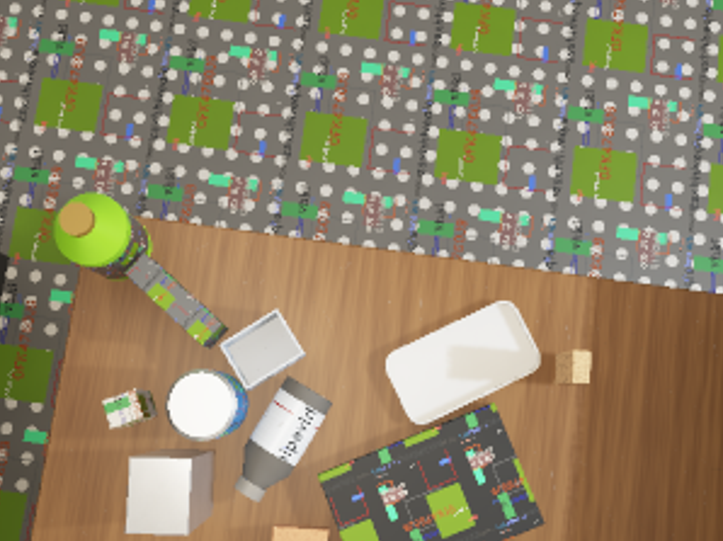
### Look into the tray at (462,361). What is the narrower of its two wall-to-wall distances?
7.6cm

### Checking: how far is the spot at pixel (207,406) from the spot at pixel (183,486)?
8.2cm

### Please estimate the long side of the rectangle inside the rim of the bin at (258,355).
6.4cm

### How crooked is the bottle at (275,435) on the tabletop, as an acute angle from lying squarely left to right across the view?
59 degrees

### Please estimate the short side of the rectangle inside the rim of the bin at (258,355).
4.8cm

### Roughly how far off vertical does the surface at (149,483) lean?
90 degrees

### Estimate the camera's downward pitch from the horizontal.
83 degrees

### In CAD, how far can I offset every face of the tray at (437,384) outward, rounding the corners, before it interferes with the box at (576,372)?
1.8cm

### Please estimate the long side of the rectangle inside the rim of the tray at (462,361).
14.7cm

